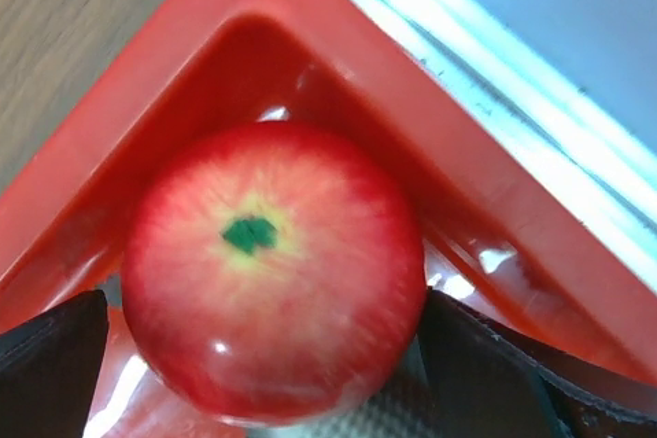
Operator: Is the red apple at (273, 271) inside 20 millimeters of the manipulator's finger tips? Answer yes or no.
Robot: No.
